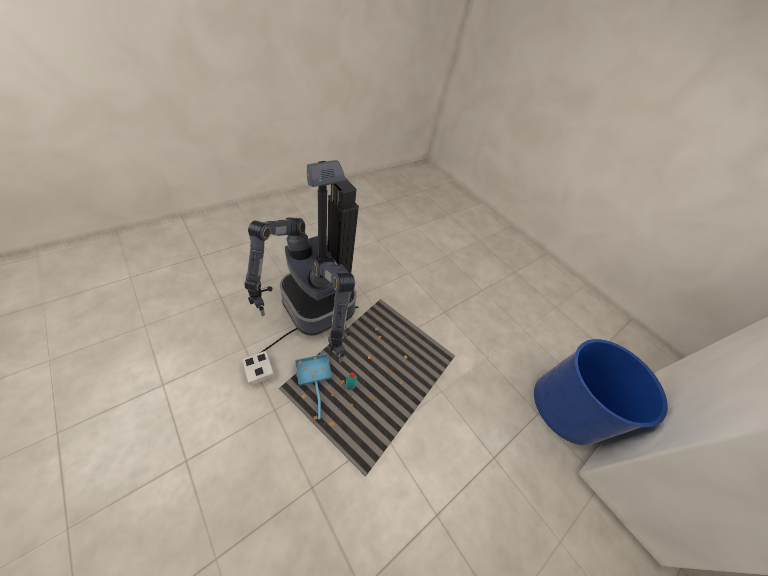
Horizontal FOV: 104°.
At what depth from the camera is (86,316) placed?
2080 millimetres

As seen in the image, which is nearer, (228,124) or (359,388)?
(359,388)

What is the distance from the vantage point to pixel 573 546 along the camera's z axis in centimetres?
169.0

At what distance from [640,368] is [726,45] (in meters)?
2.09

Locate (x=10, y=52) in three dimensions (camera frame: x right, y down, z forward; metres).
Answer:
(-2.055, -1.296, 1.667)

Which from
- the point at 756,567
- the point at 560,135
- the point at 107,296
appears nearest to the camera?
the point at 756,567

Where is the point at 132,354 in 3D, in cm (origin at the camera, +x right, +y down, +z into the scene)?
(-163.5, 43.2, 196.9)

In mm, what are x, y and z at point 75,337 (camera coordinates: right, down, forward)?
(-2017, 324, 1980)

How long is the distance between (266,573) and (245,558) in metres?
0.12

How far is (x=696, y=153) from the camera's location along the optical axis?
2.16 metres

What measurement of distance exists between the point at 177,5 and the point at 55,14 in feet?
2.05

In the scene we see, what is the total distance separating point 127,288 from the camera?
2.26 meters

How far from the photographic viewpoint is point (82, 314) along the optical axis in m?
2.08

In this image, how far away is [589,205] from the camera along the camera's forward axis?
111.59 inches

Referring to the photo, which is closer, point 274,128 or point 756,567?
point 756,567

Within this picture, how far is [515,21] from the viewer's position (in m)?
2.76

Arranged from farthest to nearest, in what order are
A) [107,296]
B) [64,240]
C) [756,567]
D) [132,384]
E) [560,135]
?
1. [560,135]
2. [64,240]
3. [107,296]
4. [132,384]
5. [756,567]

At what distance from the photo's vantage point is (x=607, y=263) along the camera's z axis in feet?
9.50

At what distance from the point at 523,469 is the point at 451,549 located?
64.8 centimetres

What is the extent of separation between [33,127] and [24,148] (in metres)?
0.16

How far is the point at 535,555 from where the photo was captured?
1.64 meters

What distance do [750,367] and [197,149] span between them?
3.88 meters

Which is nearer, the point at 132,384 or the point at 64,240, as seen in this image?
the point at 132,384
